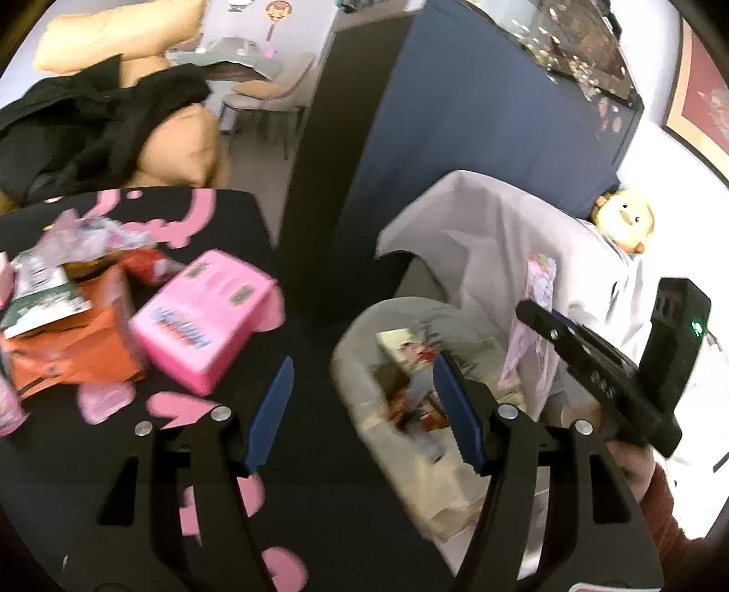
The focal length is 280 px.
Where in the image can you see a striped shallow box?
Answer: I can't find the striped shallow box in this picture.
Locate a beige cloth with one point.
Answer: (501,228)
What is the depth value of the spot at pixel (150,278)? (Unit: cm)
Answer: 20.3 cm
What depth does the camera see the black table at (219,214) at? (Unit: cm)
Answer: 35.3 cm
